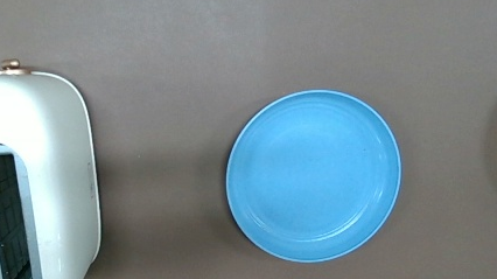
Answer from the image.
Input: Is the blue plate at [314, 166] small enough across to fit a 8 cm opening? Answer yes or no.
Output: No.
